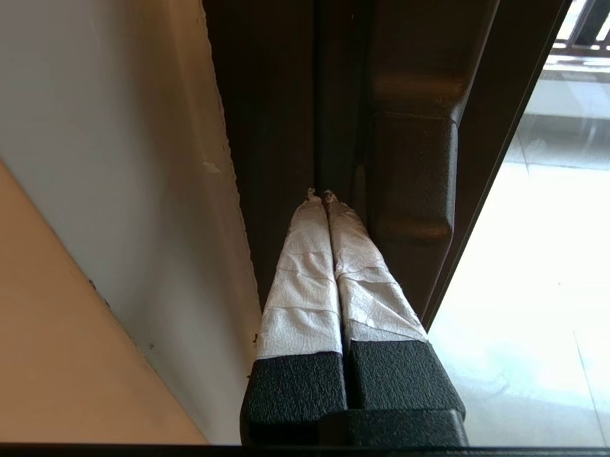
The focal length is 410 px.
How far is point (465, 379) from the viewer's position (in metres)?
1.182

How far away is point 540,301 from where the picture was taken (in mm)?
1335

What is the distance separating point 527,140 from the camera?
178.4cm

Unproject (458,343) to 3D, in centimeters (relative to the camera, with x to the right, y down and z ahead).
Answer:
(46.1, 34.5, 125.7)

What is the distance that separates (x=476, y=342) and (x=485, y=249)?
1.194ft

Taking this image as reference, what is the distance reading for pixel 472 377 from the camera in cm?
119.3

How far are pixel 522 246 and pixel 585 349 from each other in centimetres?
38.3

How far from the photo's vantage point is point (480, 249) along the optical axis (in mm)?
1467

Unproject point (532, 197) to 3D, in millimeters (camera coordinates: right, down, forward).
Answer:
(869, -117, 1609)

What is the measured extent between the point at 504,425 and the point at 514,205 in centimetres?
81.6

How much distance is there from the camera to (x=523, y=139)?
5.828 feet

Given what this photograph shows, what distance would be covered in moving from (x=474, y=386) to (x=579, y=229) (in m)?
0.753

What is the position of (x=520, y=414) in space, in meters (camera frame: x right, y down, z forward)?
(0.579, 0.502, 1.123)

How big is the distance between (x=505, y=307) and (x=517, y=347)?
0.133 meters

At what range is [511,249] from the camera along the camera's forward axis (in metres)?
1.464

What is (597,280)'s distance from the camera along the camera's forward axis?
1.380 metres

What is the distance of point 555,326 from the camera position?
1.277m
